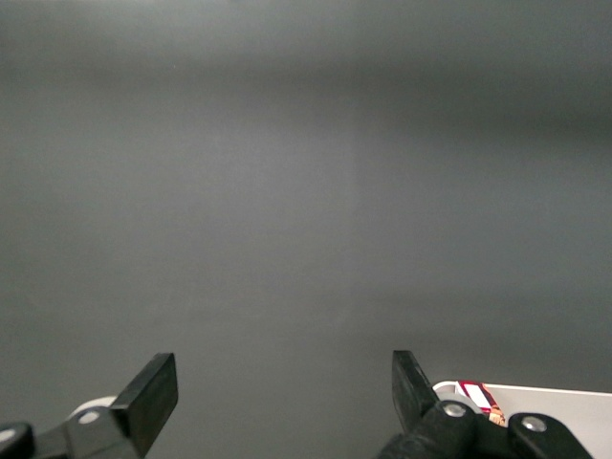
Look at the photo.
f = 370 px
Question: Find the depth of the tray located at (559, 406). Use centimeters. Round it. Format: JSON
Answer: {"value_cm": 56}

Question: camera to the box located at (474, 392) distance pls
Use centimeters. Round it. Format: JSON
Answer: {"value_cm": 55}

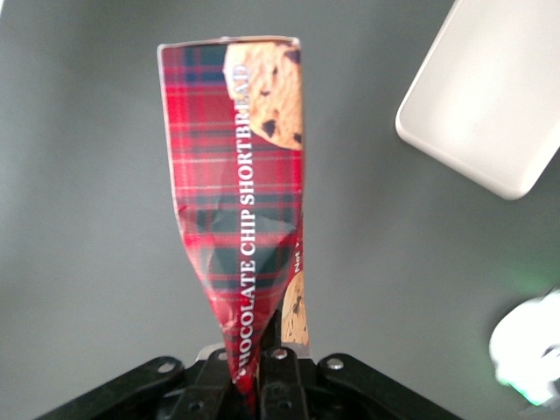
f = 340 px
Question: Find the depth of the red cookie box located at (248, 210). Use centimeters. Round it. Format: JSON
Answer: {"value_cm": 10}

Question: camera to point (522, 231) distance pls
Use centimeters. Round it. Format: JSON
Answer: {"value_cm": 56}

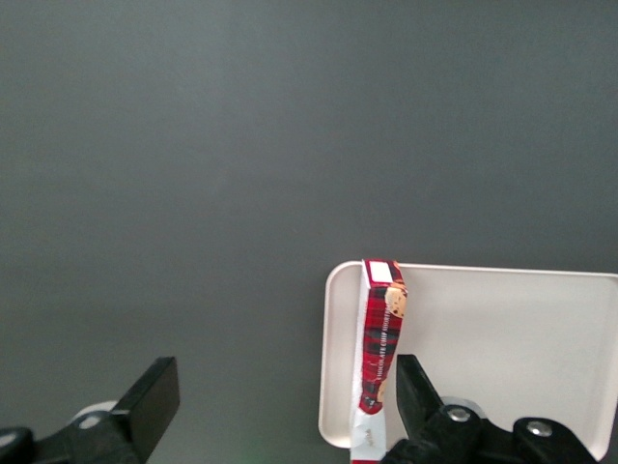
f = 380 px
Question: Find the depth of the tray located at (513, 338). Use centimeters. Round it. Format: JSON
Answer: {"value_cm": 48}

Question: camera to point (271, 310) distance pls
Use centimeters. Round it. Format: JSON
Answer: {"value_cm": 47}

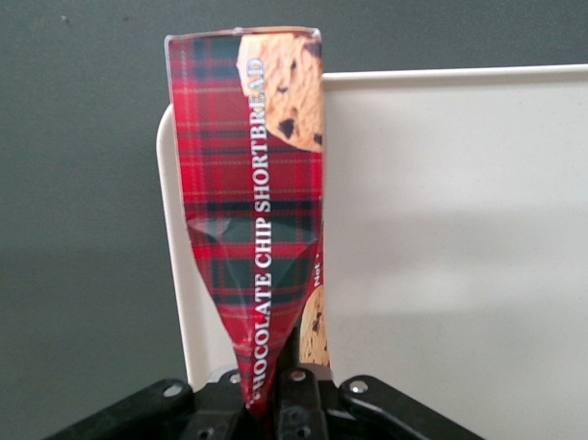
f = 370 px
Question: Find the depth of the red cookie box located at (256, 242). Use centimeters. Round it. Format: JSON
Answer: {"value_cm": 10}

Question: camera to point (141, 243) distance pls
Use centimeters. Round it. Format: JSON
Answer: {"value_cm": 20}

